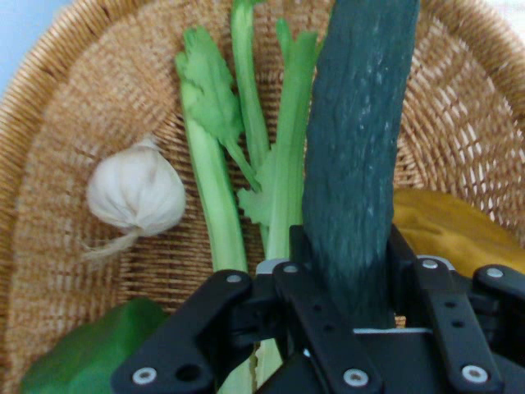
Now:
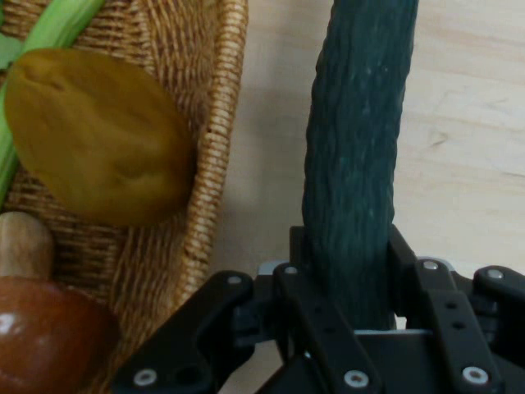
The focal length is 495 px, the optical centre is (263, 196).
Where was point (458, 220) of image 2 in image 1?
out of view
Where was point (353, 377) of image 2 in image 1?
on the gripper
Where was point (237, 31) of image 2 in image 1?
out of view
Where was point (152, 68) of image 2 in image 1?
[421, 185]
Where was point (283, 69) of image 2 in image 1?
out of view
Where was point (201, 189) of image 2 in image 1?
out of view
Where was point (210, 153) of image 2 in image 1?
out of view
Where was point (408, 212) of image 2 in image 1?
out of view
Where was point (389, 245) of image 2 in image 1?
on the gripper
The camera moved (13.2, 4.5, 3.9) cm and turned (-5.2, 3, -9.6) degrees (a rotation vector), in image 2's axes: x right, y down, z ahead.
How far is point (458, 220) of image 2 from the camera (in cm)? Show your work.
In image 1: out of view, so can't triangulate
Depth ≈ 25.3 cm
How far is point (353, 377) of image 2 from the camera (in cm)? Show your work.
In image 1: it moves with the camera, so can't triangulate
Depth ≈ 9.3 cm
